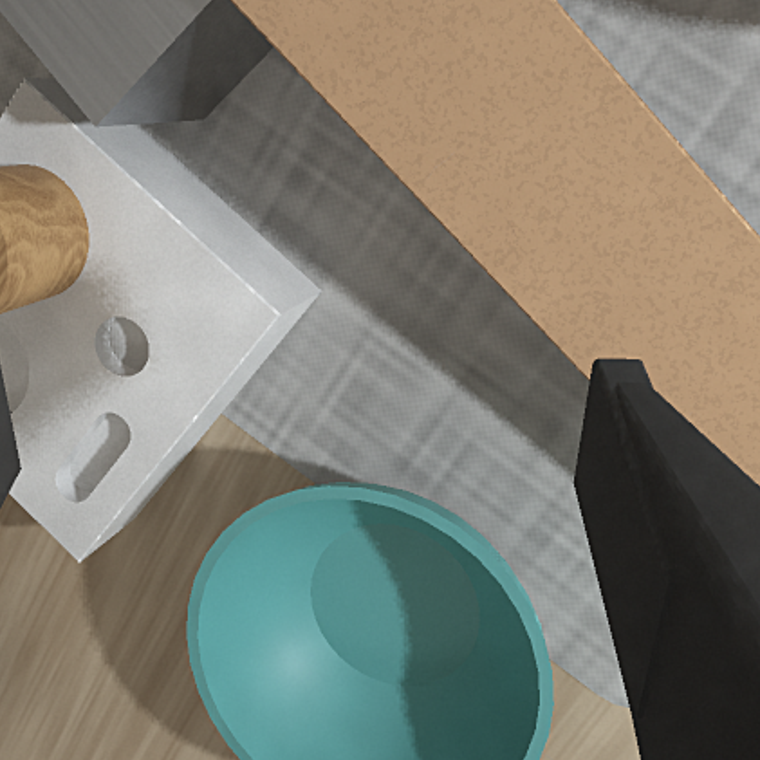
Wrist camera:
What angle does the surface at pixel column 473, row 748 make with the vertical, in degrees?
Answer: 31 degrees.
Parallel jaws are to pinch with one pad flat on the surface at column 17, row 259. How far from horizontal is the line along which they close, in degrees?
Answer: 1 degree.
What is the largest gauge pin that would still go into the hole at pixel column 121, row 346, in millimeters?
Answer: 15 mm.
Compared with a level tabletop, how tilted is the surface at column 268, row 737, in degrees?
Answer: 70 degrees.
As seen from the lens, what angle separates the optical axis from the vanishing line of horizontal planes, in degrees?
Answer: 66 degrees.
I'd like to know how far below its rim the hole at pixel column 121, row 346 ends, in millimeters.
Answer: 6 mm.
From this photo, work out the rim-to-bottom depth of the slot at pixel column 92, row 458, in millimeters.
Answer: 6 mm.
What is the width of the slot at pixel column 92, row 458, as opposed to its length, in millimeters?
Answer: 10 mm.
